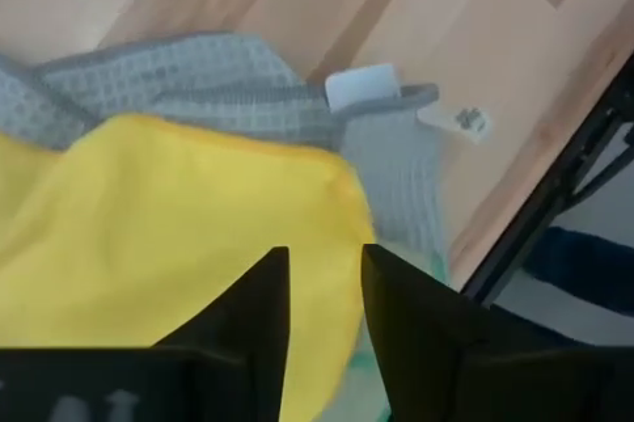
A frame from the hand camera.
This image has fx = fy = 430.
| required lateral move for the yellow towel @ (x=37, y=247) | Left. |
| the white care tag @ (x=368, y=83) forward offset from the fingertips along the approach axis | 11.4 centimeters. |
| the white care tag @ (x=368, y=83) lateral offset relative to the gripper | 3.0 centimeters right. |
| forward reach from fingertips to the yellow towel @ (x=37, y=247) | 3.6 centimeters. |
